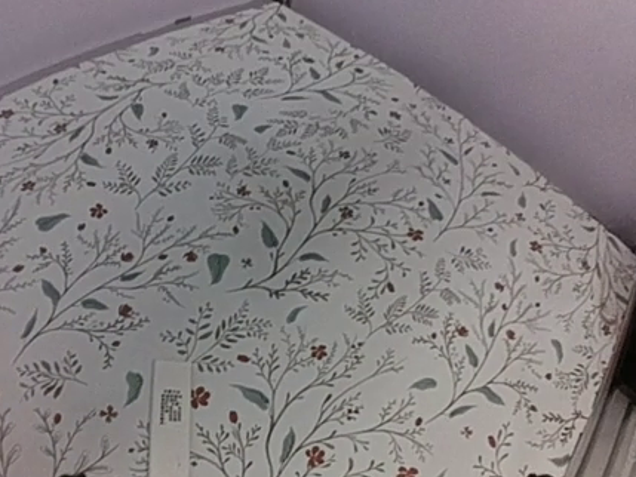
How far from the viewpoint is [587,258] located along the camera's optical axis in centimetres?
57.7

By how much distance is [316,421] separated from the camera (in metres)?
0.364

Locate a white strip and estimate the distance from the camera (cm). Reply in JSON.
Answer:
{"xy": [171, 461], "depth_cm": 31.4}

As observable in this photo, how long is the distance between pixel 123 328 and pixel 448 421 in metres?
0.274

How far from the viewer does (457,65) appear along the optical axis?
0.730 meters

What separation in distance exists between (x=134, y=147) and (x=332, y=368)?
0.988ft

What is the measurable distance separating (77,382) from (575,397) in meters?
0.447

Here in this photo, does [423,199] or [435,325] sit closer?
[435,325]

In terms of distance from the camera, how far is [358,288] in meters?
0.455

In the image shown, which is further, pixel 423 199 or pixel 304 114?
pixel 304 114

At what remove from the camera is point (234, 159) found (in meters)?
0.522

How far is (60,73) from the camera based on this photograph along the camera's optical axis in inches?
21.51

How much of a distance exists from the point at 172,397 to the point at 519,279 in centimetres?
37.4

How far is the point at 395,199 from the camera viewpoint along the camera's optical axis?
1.788 ft

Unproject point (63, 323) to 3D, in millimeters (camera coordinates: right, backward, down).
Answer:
(-200, -358, 66)

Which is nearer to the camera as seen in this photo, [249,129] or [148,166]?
[148,166]

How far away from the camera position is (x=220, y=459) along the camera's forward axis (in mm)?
328

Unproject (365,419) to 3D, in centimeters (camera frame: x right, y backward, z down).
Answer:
(3.7, -37.5, 14.1)
